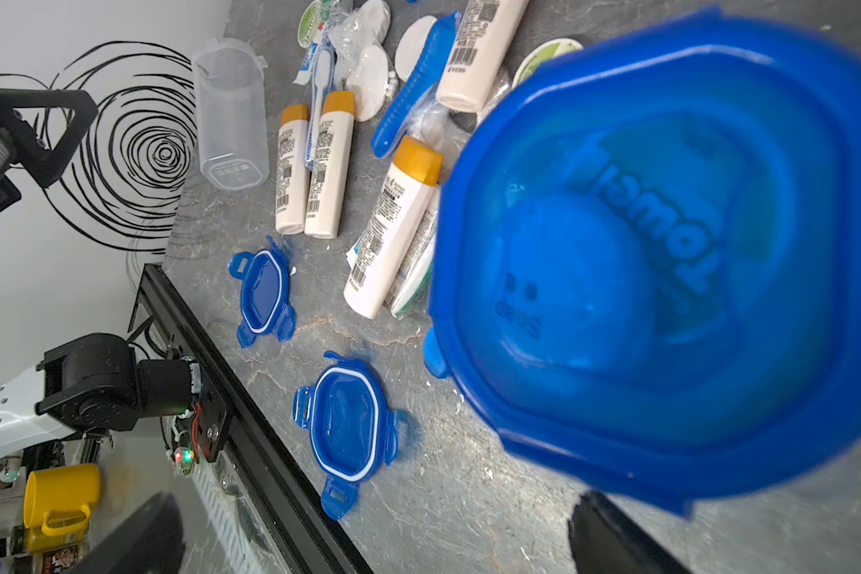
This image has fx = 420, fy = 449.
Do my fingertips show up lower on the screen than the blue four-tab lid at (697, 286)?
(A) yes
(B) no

A

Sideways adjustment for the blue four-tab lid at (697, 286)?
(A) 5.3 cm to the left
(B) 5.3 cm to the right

B

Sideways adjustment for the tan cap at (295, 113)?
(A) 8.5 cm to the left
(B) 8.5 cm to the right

A

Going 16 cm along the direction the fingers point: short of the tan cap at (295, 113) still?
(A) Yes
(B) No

A

